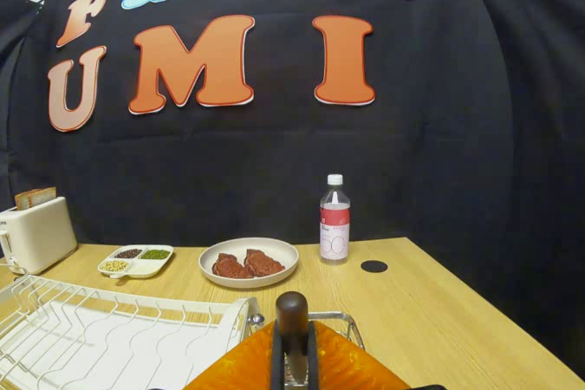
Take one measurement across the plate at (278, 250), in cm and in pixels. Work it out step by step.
True span ≈ 18.5 cm
Opposite edges: (200, 268), (298, 258)
Span in pixels = √((298 - 200)² + (268 - 258)²) = 99 px
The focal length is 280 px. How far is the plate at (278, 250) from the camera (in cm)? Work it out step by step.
Depth = focal length · true span / span in pixels = 280 · 18.5 / 99 = 52.3 cm
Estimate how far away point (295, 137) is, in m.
0.63
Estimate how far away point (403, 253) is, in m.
0.55
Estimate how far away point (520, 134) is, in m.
0.57
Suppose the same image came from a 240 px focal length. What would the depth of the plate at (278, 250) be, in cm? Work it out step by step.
Depth = focal length · true span / span in pixels = 240 · 18.5 / 99 = 44.8 cm
